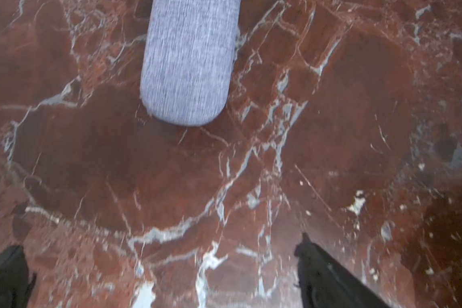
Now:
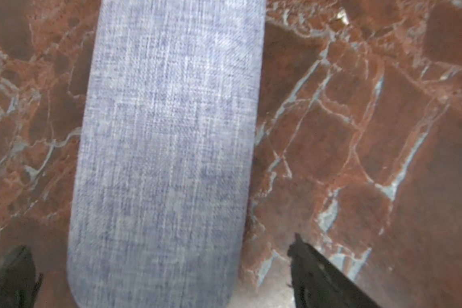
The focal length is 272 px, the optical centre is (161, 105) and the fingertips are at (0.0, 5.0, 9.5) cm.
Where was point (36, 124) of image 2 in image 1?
[115, 34]
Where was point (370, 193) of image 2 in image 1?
[307, 71]
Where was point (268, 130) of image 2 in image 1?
[248, 38]
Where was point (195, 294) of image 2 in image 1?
[206, 91]
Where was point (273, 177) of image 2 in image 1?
[251, 63]
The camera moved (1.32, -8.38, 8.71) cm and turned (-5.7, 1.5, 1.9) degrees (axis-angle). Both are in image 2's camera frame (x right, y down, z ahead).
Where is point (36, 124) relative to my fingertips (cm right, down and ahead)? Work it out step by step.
In image 1: (115, 34)
Lens distortion: small, but non-square pixels can throw off triangulation
Depth by eye ≈ 12.9 cm
Right of the camera = (x - centre x) × depth / focal length = (36 - 161) × 12.9 / 272 = -5.9 cm
Down from the camera = (y - centre y) × depth / focal length = (124 - 105) × 12.9 / 272 = 0.9 cm
Offset = (right, down, depth) - fingertips = (-5.9, 0.9, 12.9) - (0.0, 5.0, 9.5) = (-5.9, -4.1, 3.4) cm
Would the fingertips close on that exact spot? no
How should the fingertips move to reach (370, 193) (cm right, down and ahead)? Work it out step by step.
In image 1: (307, 71)
Lens distortion: small
Corrected for the turn = (307, 71) rotated by (5.7, -1.5, -1.9) degrees = (299, 39)
Parallax in y = 39 - 193 = -154 px
Pixels from centre = 39 - 105 = -66 px
Depth = (focal length × move down - pixels from centre × move ahead) / parallax = (272 × (-8.38) - (-66) × 8.71) / (-154) = (-2279.36 - (-574.86)) / (-154) = -1704.5 / (-154) = 11.1 cm
Right of the camera ≈ 8.6 cm
Down from the camera ≈ 3.4 cm
Offset = (right, down, depth) - fingertips = (8.6, 3.4, 11.1) - (0.0, 5.0, 9.5) = (8.6, -1.6, 1.6) cm
Would the fingertips close on that exact spot? no
